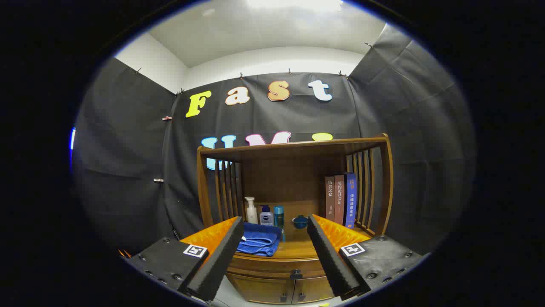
From the viewpoint of this shot, is the small blue bowl seen at (x=300, y=221) under 40 inches away? True or false? Answer: true
From the viewpoint of this shot, is the spot at (x=197, y=209) under 26 inches away? True or false? Answer: false
From the viewpoint of this shot, is the folded blue towel seen at (x=259, y=244) under 20 inches away? True or false? Answer: true
From the viewpoint of this shot, is the wooden cabinet seen at (x=294, y=205) under 10 inches away? True or false? Answer: false
From the viewpoint of this shot, is the spot at (x=314, y=196) under 12 inches away? True or false? Answer: false
From the viewpoint of this shot, is the spot at (x=322, y=134) under 90 inches away? True or false? Answer: true
Estimate the distance between the camera and the spot at (x=225, y=249). Measure in inches. Answer: 3.0
Need depth of the spot at (x=357, y=83) from the camera. Measure in inches. Answer: 40.7
